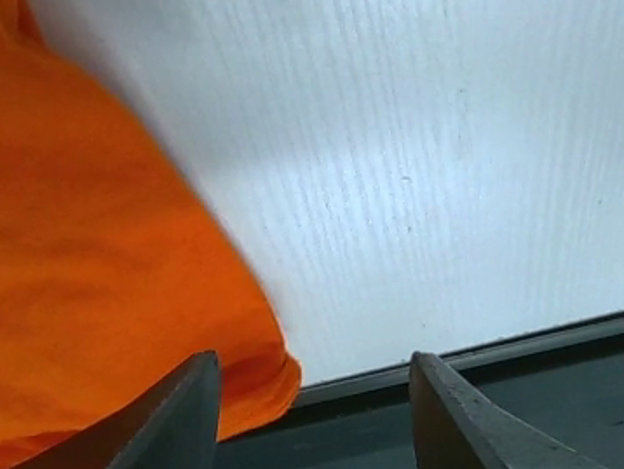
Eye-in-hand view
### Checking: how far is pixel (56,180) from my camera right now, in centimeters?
19.1 centimeters

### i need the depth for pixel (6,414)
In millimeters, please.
240 millimeters

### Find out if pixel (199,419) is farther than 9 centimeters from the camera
Yes

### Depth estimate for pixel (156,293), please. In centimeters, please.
22.6 centimeters

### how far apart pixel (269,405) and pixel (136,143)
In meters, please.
0.108 meters

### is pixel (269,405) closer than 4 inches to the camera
No

